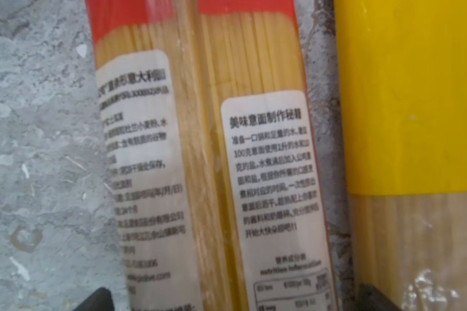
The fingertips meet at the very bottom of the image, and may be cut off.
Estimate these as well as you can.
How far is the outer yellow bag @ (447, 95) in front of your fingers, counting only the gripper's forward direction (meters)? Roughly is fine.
about 0.03 meters

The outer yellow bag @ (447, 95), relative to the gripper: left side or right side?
right

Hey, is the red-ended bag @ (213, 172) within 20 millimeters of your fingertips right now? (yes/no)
no

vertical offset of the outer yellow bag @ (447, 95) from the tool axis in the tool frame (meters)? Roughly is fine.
0.07 meters up

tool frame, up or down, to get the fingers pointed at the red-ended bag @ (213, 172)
up

